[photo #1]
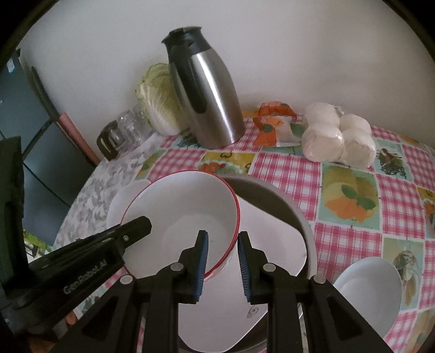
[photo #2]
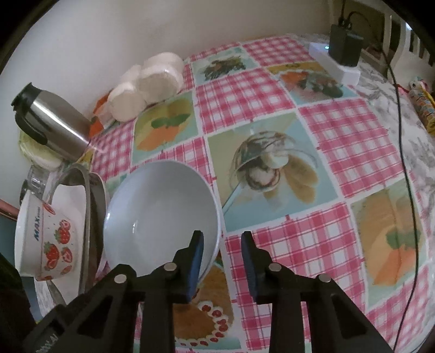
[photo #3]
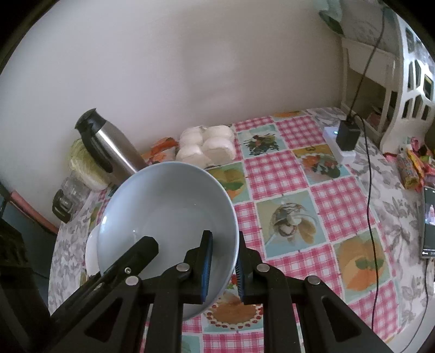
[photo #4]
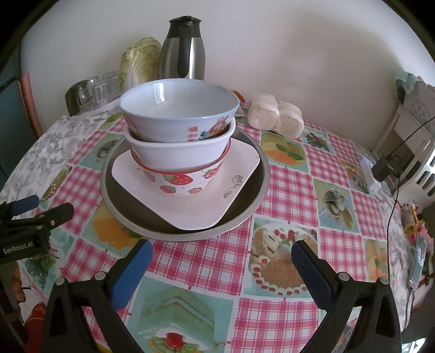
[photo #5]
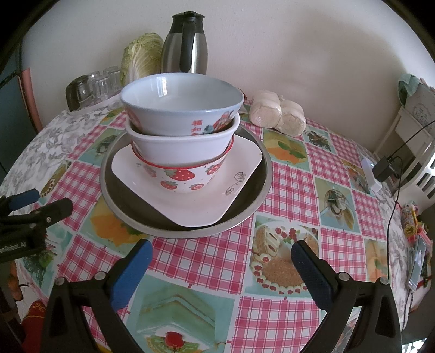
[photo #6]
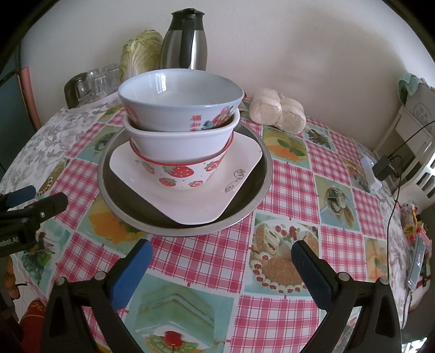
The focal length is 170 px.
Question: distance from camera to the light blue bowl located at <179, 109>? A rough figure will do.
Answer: Approx. 0.10 metres.

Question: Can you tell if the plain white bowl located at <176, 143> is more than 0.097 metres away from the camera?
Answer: Yes.

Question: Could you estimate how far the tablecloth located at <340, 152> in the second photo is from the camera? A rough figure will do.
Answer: Approx. 0.14 metres.

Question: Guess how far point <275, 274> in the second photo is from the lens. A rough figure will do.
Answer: Approx. 0.07 metres.

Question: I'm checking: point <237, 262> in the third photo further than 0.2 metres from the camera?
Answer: No.

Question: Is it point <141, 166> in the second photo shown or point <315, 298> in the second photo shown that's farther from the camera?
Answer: Point <141, 166> in the second photo shown.

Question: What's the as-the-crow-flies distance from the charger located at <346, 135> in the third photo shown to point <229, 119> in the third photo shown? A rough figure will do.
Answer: Approx. 0.38 metres.

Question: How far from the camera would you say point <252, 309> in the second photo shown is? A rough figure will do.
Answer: Approx. 0.12 metres.

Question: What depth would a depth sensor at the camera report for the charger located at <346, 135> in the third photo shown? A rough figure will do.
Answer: Approx. 0.27 metres.

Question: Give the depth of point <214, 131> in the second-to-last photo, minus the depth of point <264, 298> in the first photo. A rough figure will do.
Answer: 0.06 metres.

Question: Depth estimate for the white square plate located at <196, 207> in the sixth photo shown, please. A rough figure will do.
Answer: Approx. 0.17 metres.

